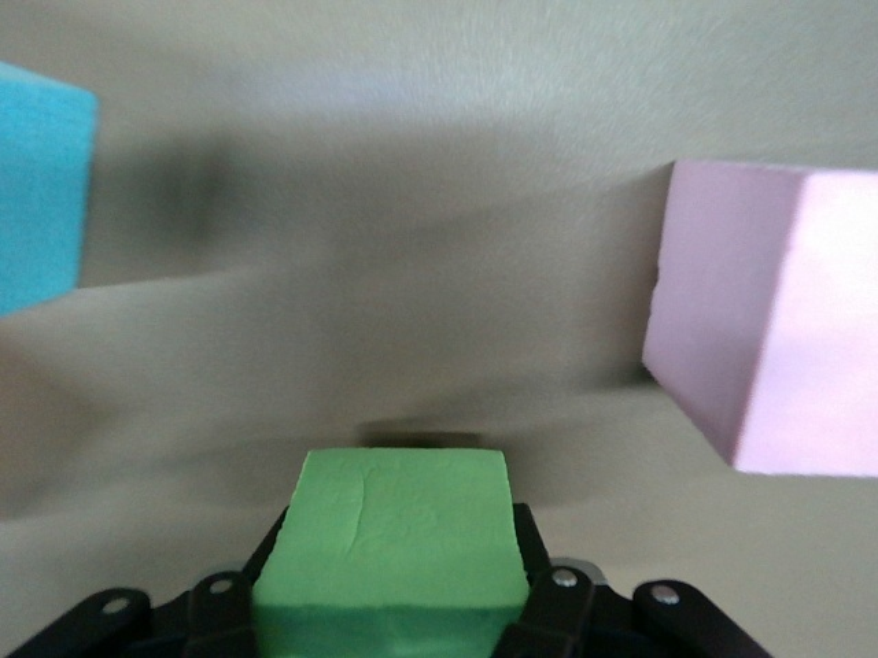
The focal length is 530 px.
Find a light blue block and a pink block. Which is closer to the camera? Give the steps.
Light blue block: at (39, 184), depth ≈ 13.3 cm
Pink block: at (763, 315), depth ≈ 10.3 cm
Compare the depths: 10.3 < 13.3
Closer: pink block
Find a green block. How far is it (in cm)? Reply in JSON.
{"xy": [391, 528], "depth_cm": 12.6}
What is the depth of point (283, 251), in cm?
15.6
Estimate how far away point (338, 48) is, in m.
0.139
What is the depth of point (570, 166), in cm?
14.8
